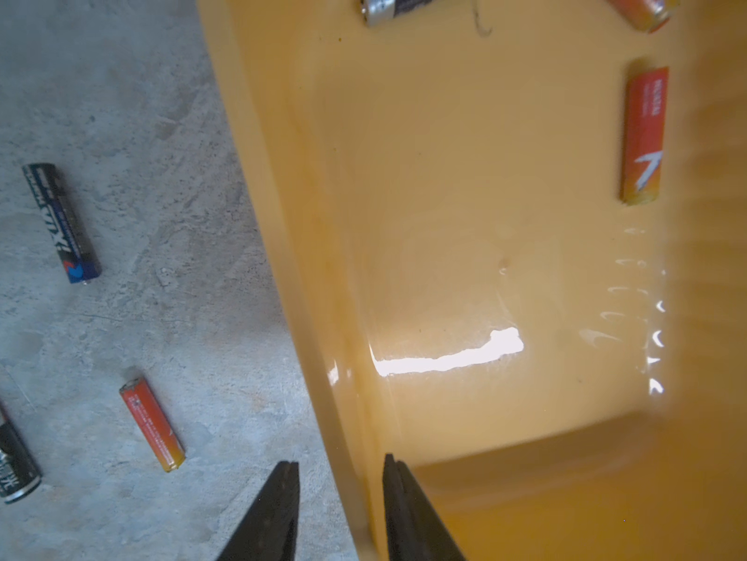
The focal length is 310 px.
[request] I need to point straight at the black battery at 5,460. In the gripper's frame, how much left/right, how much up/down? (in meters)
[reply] Left by 0.153 meters and down by 0.039 meters.
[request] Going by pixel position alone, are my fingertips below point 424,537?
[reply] No.
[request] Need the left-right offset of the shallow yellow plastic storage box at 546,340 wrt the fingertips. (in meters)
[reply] Right by 0.091 meters.
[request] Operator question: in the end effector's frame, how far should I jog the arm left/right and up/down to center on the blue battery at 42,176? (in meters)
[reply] Left by 0.110 meters and up by 0.071 meters.
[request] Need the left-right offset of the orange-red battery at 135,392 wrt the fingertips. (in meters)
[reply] Left by 0.091 meters.
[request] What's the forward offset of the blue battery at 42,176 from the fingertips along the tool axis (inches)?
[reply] 2.2 inches.
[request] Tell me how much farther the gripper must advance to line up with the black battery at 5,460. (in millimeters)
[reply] 31 millimeters.
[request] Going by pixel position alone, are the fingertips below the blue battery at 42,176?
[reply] Yes.
